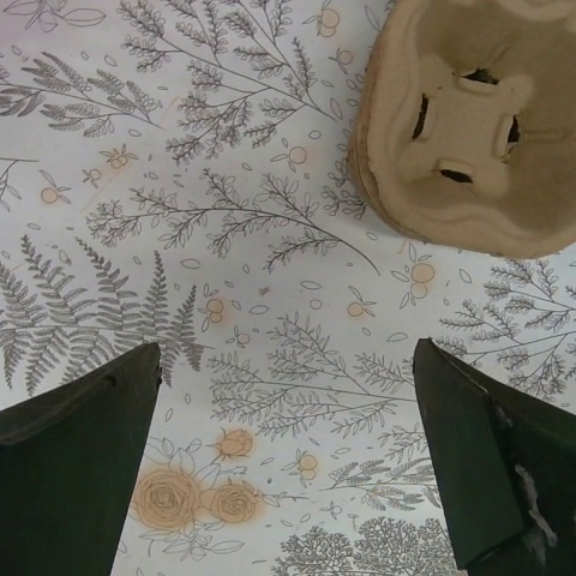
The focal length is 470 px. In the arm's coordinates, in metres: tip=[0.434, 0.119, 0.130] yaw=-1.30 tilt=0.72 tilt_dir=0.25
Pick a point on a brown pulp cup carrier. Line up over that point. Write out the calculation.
Brown pulp cup carrier: pixel (495, 132)
Spot straight below the gripper: (285, 297)
Offset right in the picture ≈ 0.097 m
Offset up in the picture ≈ 0.083 m
Picture right, in the arm's axes = (cos(yaw), sin(yaw)) = (cos(-1.30), sin(-1.30)) = (0.267, -0.964)
Picture up, in the arm's axes = (-sin(yaw), cos(yaw)) = (0.964, 0.267)
Move = offset right · picture right + offset up · picture up = 0.097 · (0.267, -0.964) + 0.083 · (0.964, 0.267) = (0.106, -0.071) m
Goal = tip + move = (0.434, 0.119) + (0.106, -0.071) = (0.540, 0.048) m
Distance to move = √(0.106² + (-0.071)²) = 0.128 m
Already lined up (within 0.02 m)? 0.128 ≥ 0.02, so no
